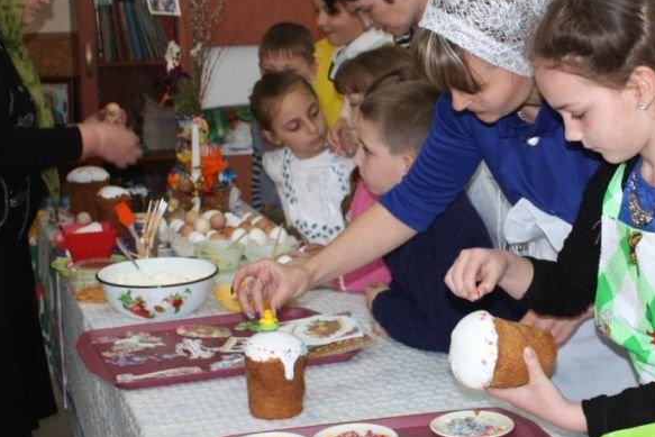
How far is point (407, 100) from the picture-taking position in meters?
2.12

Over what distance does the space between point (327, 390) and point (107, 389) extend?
42 centimetres

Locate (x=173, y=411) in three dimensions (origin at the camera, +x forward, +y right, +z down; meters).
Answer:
(1.67, -0.24, 0.30)

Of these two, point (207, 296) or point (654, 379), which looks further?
point (207, 296)

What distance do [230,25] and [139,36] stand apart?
395 millimetres

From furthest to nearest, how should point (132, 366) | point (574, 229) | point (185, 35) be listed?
point (185, 35), point (132, 366), point (574, 229)

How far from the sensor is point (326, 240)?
119 inches

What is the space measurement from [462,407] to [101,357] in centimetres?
66

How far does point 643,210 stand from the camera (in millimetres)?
1382

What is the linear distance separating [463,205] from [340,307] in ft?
1.25

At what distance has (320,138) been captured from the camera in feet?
10.3

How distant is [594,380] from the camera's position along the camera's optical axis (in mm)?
1805

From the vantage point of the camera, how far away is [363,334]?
194 cm

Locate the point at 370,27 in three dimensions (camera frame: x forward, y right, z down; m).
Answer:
(3.00, 0.12, -0.53)

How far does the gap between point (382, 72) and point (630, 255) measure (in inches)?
50.2

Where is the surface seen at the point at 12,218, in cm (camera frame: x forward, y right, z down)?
(255, -74, 0)

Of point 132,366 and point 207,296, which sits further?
point 207,296

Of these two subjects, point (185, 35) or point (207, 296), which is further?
point (185, 35)

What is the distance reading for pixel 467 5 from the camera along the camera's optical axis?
162 cm

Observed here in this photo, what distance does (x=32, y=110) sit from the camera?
8.54 ft

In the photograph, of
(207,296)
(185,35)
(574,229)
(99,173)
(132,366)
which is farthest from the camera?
(185,35)

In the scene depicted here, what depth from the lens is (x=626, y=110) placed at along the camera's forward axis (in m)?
1.29

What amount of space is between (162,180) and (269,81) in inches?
55.5
